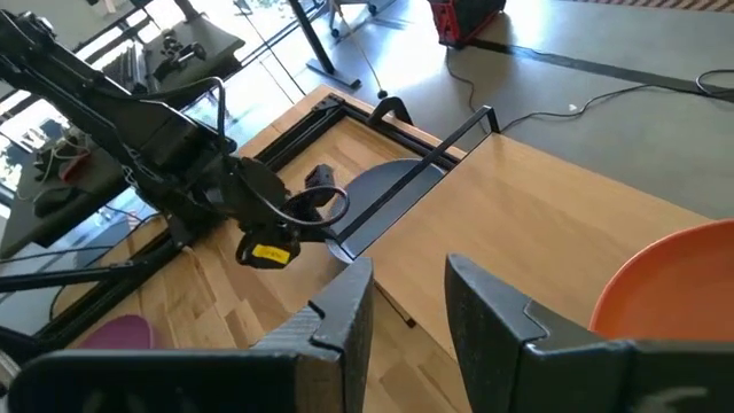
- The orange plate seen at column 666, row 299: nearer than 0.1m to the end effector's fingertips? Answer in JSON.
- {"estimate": false}
